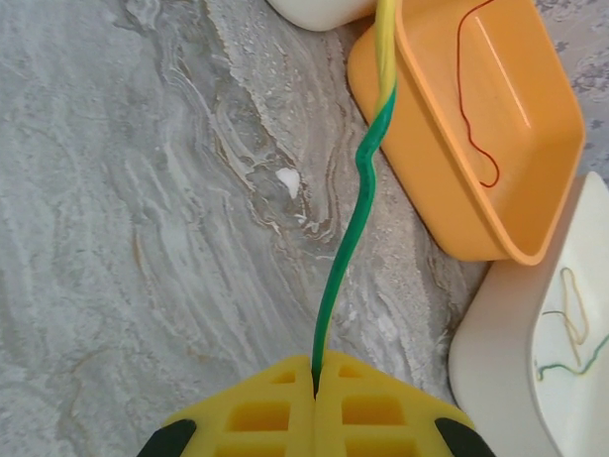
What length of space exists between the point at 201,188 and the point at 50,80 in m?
0.088

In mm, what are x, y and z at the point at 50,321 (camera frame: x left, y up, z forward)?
(109, -40, 166)

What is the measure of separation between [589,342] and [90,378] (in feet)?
2.001

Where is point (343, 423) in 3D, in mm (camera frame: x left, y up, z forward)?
(-7, -33, 65)

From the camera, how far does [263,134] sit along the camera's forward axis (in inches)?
10.27

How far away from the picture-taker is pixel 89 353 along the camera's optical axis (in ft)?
0.565

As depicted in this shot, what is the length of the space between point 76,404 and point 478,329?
11.10 inches

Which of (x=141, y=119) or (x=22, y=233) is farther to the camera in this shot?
(x=141, y=119)

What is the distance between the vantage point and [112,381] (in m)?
0.175

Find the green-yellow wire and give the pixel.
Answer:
(353, 225)

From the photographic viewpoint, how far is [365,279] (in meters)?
0.290

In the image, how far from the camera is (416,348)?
30.7 centimetres

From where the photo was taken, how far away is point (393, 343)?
0.292 m

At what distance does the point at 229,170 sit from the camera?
23.8cm

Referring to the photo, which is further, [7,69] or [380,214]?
[380,214]

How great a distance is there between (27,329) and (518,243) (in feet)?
1.224

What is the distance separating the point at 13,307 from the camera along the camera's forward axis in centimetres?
16.0

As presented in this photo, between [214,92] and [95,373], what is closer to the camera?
[95,373]
